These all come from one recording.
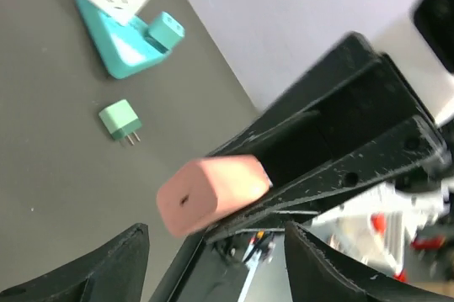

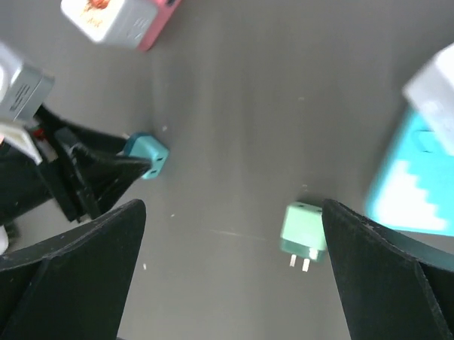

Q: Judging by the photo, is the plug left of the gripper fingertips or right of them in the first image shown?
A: Left.
